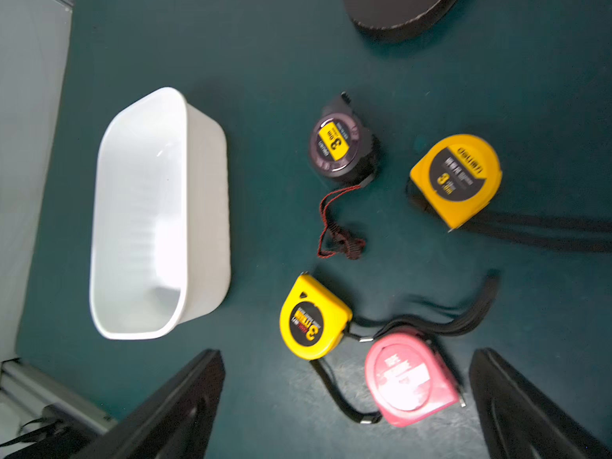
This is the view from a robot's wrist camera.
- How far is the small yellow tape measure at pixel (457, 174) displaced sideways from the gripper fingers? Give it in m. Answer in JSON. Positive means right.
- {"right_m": 0.088}
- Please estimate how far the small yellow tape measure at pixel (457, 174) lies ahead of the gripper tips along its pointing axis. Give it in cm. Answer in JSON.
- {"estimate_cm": 13.2}
